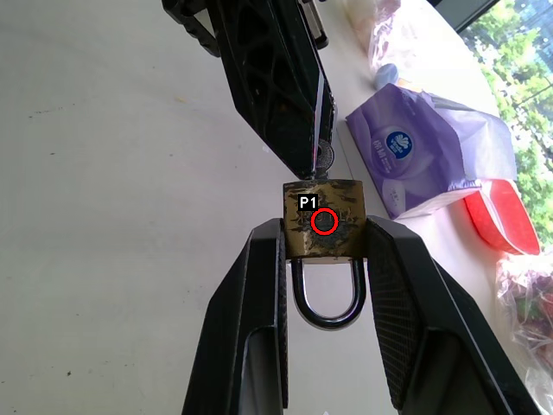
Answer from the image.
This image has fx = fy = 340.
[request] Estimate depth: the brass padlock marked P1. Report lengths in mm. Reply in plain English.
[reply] Looks like 98 mm.
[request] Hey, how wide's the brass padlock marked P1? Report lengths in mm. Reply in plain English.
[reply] It's about 24 mm across.
